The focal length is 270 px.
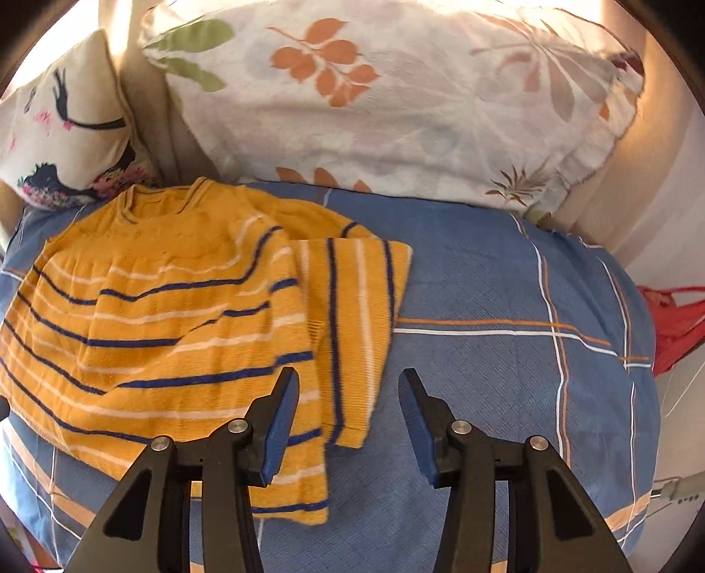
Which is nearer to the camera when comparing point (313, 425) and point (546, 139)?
point (313, 425)

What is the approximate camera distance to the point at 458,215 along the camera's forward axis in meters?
0.260

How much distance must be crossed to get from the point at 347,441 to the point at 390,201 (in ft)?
0.740

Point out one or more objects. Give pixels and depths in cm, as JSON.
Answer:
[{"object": "sweater", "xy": [154, 318], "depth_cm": 15.4}, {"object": "leaf pillow", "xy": [396, 102], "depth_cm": 16.9}]

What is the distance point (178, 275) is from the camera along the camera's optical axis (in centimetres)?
17.1

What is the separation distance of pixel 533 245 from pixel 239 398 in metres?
0.309

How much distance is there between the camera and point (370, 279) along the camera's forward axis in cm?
19.1

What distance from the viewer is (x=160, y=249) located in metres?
0.181

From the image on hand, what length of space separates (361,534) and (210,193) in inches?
12.10

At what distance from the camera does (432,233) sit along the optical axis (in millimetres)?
243

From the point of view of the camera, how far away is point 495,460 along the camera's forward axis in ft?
0.202

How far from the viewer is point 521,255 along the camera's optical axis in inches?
9.27

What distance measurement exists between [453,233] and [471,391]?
152 millimetres

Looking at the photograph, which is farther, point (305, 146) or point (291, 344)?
point (305, 146)

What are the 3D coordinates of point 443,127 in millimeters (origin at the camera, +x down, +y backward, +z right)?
(-149, -184, 79)

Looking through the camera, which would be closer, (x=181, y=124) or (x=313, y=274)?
(x=313, y=274)

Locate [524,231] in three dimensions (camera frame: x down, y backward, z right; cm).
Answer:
(-8.3, -25.7, 20.1)

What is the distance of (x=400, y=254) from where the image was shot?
0.670 ft
